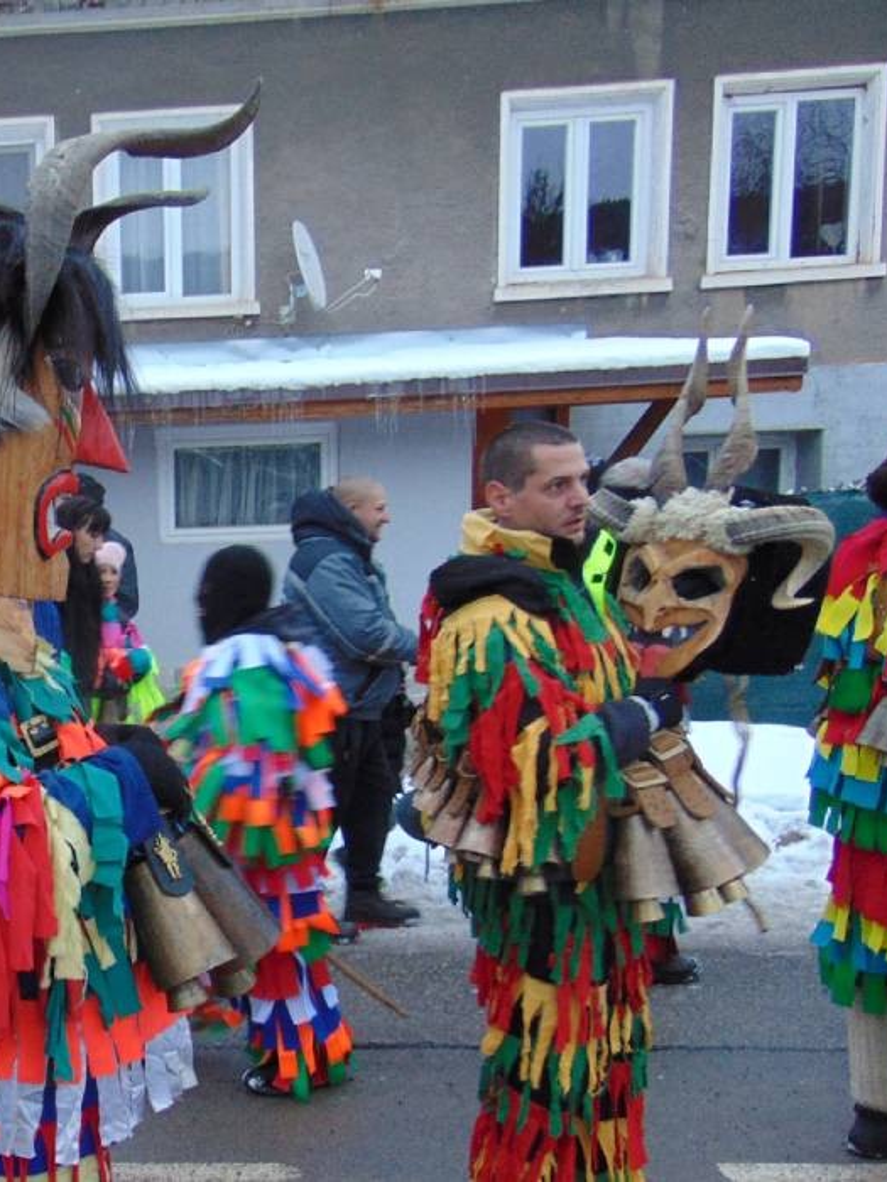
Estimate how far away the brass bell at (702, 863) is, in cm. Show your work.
Endpoints: (682, 811), (707, 915)
True size ≈ 24.8 cm
Size in pixels = sqrt((707 - 682)^2 + (915 - 811)^2) = 107 px
Focal length ≈ 1170 px
Depth = focal length * true size / size in pixels = 1170 * 24.8 / 107 = 271.2 cm
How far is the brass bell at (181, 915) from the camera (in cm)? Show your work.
Endpoints: (132, 862), (206, 998)
True size ≈ 26.4 cm
Size in pixels = sqrt((206 - 132)^2 + (998 - 862)^2) = 155 px
Depth = focal length * true size / size in pixels = 1170 * 26.4 / 155 = 199.3 cm
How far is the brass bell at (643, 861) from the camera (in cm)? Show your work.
Endpoints: (628, 815), (658, 921)
True size ≈ 25.4 cm
Size in pixels = sqrt((658 - 628)^2 + (921 - 815)^2) = 110 px
Depth = focal length * true size / size in pixels = 1170 * 25.4 / 110 = 270.2 cm
